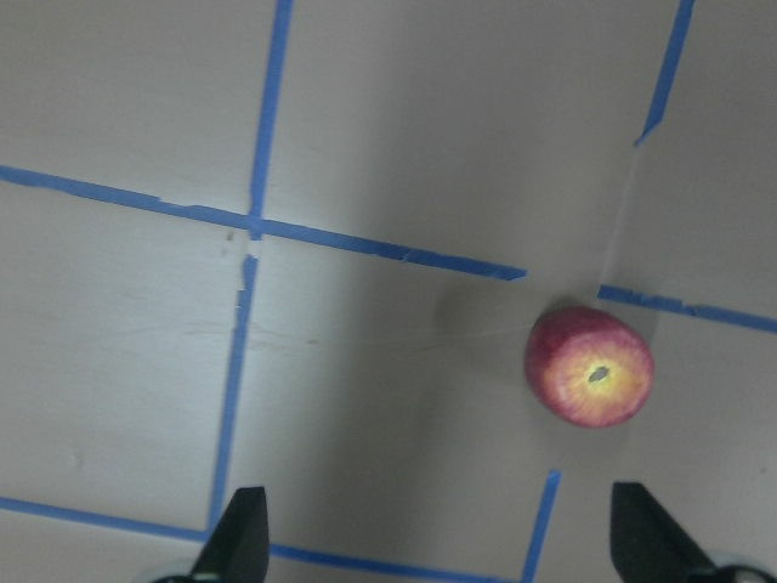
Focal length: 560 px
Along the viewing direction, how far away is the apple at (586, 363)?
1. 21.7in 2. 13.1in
2. 13.1in
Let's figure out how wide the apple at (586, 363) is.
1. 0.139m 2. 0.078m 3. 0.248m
2. 0.078m
